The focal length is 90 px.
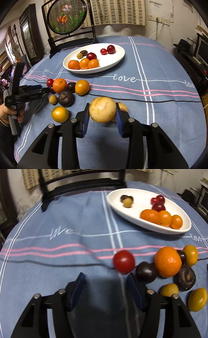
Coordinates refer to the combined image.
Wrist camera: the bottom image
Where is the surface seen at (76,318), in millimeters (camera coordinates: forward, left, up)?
(90, 36, -83)

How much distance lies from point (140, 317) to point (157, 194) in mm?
386

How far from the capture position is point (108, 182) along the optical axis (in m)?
0.293

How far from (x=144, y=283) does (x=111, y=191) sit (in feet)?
1.261

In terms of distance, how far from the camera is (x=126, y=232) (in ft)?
0.550

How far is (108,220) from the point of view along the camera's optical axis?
7.41 inches

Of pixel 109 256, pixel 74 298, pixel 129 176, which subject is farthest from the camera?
pixel 129 176

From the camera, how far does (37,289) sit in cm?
10.9

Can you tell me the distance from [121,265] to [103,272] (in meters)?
0.028

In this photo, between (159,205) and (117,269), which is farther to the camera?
(159,205)

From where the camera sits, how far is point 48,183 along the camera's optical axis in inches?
9.38

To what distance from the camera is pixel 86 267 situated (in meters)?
0.128

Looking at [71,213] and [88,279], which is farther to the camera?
[71,213]

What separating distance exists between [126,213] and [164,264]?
0.110 metres

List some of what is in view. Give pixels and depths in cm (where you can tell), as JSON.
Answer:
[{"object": "dark plum", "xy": [146, 274], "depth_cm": 10.4}, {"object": "wrinkled dark passion fruit", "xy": [184, 279]}, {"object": "red tomato", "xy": [123, 261], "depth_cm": 11.1}]

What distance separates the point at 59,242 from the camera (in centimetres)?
15.3

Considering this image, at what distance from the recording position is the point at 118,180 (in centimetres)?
28.7

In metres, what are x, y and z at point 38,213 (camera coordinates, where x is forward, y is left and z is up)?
(0.254, 0.255, 0.151)
